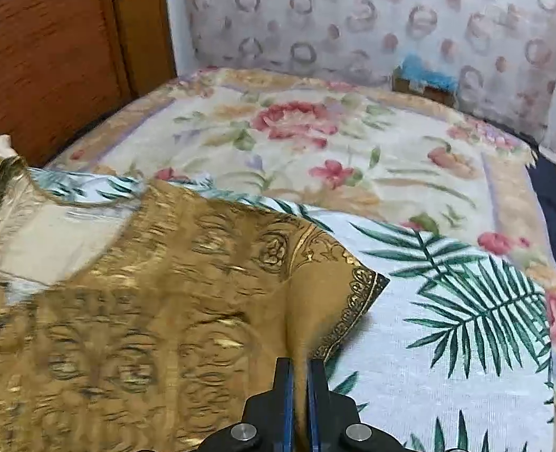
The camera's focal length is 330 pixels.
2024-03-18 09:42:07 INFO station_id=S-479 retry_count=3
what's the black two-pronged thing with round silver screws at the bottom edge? a gripper
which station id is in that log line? S-479
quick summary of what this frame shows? A gripper is at the edge of a mustard-gold patterned cloth lying on a white palm-leaf sheet, with a rose-print fabric and a patterned backdrop behind.
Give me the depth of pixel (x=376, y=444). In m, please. around 0.063 m
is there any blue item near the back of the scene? Yes, there's a light blue item at the back.
